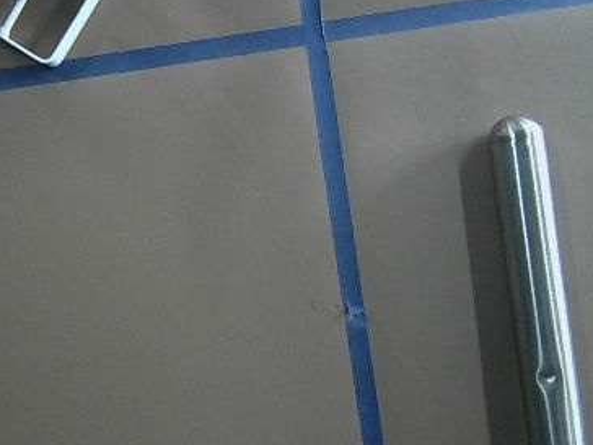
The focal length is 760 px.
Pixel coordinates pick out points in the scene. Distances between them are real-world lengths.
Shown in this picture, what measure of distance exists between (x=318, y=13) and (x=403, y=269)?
0.13 meters

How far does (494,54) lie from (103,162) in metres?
0.19

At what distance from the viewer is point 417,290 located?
1.204ft

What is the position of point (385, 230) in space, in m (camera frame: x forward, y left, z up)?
(0.364, -0.042, -0.004)

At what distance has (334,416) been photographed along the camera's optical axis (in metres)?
0.37

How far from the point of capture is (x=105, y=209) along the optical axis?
35.1cm

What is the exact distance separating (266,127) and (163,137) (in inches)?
1.91

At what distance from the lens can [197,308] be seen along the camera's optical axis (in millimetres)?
358

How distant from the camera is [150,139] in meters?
0.35

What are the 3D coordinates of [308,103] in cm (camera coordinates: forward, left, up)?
(35.7, -0.6, 5.6)

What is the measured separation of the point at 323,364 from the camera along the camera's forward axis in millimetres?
365

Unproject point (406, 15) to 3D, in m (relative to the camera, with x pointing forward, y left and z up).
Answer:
(0.359, -0.051, 0.097)

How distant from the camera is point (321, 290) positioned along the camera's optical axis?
36.3 centimetres

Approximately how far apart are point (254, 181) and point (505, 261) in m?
0.12

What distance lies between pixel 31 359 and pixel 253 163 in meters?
0.14

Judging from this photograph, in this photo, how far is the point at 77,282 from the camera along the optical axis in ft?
1.16

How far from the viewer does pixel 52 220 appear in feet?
1.15

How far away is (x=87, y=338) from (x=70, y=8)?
155 millimetres
